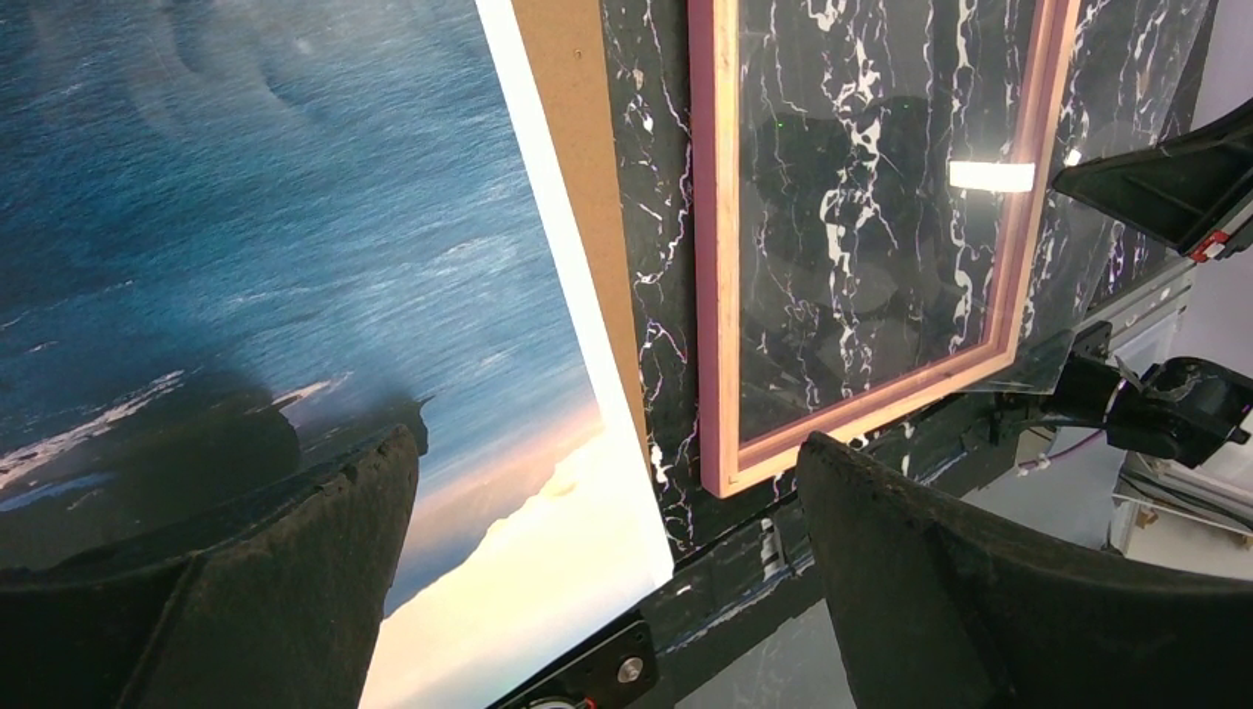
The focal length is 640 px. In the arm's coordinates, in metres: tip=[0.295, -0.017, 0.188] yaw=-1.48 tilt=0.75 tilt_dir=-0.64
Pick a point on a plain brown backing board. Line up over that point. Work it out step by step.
Plain brown backing board: pixel (585, 132)
Going straight down, the gripper lands at: (408, 292)
Error right in the picture ≈ 0.090 m
Error up in the picture ≈ 0.067 m
Picture right, in the arm's axes = (cos(yaw), sin(yaw)) = (cos(-1.48), sin(-1.48)) = (0.091, -0.996)
Picture up, in the arm's axes = (-sin(yaw), cos(yaw)) = (0.996, 0.091)
Move = error right × picture right + error up × picture up = 0.090 × (0.091, -0.996) + 0.067 × (0.996, 0.091) = (0.075, -0.084) m
New position = tip + move = (0.295, -0.017) + (0.075, -0.084) = (0.370, -0.101) m
Distance to move = √(0.075² + (-0.084)²) = 0.113 m
Lined up already (within 0.02 m)? 0.113 ≥ 0.02, so no
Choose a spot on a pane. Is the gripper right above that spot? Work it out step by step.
Pane: pixel (881, 81)
Going straight down, the gripper lands at: (408, 292)
Error right in the picture ≈ 0.305 m
Error up in the picture ≈ 0.099 m
Picture right, in the arm's axes = (cos(yaw), sin(yaw)) = (cos(-1.48), sin(-1.48)) = (0.091, -0.996)
Picture up, in the arm's axes = (-sin(yaw), cos(yaw)) = (0.996, 0.091)
Move = error right × picture right + error up × picture up = 0.305 × (0.091, -0.996) + 0.099 × (0.996, 0.091) = (0.126, -0.295) m
New position = tip + move = (0.295, -0.017) + (0.126, -0.295) = (0.421, -0.312) m
Distance to move = √(0.126² + (-0.295)²) = 0.321 m
Lined up (within 0.02 m)? 0.321 ≥ 0.02, so no
